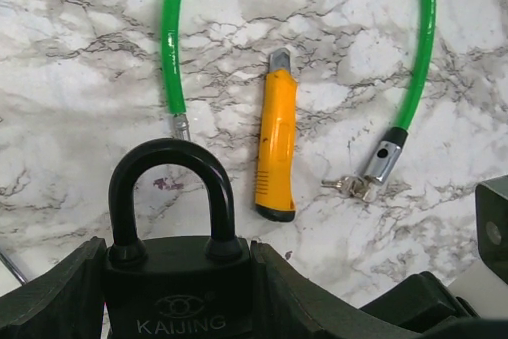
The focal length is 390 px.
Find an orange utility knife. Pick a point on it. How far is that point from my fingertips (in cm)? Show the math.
Where the fingertips would meet: at (179, 252), depth ≈ 14.9 cm
Orange utility knife: at (275, 202), depth ≈ 32.9 cm
Forward = object depth - fingertip depth = 32.9 - 14.9 = 18.0 cm
Right of the fingertips ≈ 7.2 cm
Down from the fingertips ≈ -1.9 cm
Straight-line distance = sqrt(forward^2 + right^2 + down^2) = sqrt(18.0^2 + 7.2^2 + (-1.9)^2) = 19.5 cm
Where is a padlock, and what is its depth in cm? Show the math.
Location: (177, 292)
Edge pixels: (106, 262), (249, 258)
Size in the image = sqrt((249 - 106)^2 + (262 - 258)^2) = 143 px
Physical size ≈ 4.9 cm
Distance from the camera = focal length * physical size / size in the image = 390 * 4.9 / 143 = 13.4 cm
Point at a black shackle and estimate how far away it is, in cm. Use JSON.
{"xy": [152, 153], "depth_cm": 12.5}
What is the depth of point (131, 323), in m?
0.137
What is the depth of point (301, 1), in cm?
32.1
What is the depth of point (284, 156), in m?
0.325
